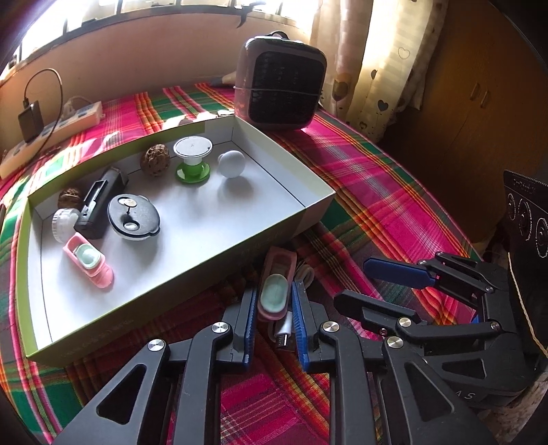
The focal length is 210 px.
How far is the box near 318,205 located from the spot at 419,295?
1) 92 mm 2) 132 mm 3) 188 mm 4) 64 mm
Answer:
2)
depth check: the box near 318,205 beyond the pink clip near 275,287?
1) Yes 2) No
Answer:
1)
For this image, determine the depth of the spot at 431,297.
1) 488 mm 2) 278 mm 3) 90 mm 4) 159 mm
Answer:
4)
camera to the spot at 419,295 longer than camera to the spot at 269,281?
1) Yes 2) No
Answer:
1)
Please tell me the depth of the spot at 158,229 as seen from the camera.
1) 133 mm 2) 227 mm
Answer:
1)
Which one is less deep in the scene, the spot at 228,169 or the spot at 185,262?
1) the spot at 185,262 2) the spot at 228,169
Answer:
1)
